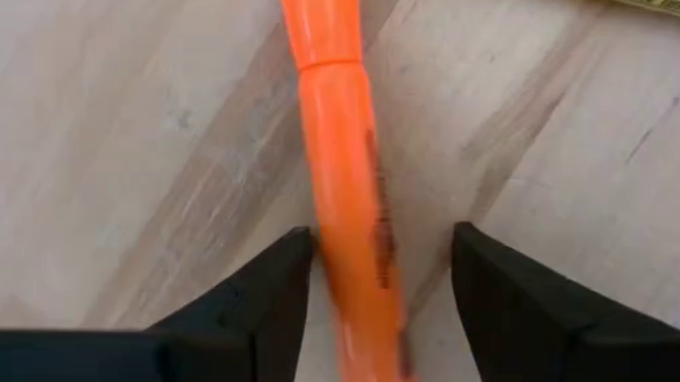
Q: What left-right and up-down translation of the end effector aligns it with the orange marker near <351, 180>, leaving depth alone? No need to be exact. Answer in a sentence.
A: You point straight at the orange marker near <351, 180> after moving 0 in left and 1 in up.
